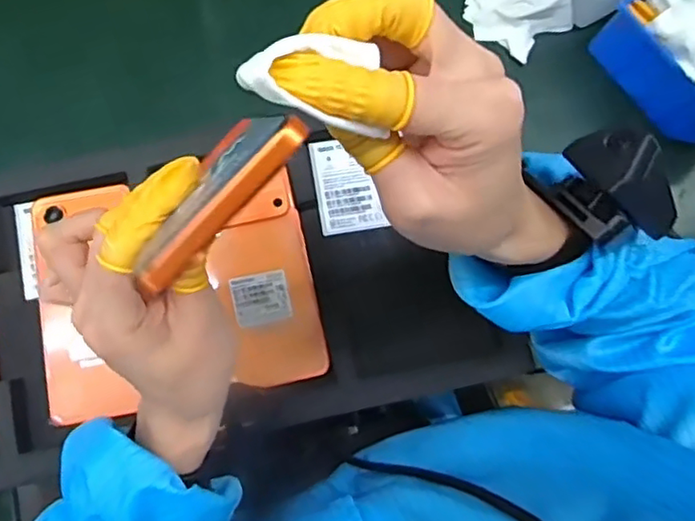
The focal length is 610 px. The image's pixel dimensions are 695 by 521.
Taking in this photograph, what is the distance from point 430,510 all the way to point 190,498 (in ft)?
0.390

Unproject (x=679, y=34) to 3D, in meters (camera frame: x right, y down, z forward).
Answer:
(0.220, -0.152, 0.424)

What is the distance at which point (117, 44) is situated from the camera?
0.469 meters

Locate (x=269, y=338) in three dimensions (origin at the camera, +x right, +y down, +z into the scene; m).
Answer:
(-0.056, 0.055, 0.428)

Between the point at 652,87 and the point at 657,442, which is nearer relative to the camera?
the point at 657,442

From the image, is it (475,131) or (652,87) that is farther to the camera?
(652,87)

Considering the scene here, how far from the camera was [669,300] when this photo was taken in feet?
1.134

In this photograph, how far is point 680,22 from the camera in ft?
1.388

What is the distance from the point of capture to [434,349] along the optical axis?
17.55 inches

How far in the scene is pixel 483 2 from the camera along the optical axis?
49.3cm

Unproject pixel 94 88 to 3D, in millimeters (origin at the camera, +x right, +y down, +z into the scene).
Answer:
(-202, -137, 464)

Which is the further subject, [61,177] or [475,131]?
[61,177]

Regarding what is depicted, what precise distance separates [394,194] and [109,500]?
0.196 metres

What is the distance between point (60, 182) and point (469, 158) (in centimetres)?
33.6

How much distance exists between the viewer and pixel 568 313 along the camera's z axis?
30.0cm

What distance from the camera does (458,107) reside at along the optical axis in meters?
0.214

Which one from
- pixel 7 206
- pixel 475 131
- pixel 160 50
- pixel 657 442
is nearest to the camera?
pixel 475 131

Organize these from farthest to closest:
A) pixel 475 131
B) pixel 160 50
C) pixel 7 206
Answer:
pixel 160 50 > pixel 7 206 > pixel 475 131

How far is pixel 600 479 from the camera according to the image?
31.4 centimetres

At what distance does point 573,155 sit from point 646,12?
0.223 meters

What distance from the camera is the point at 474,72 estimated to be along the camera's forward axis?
224 mm

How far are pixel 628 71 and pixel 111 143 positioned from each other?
1.305 ft

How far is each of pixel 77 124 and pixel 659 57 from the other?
430 millimetres
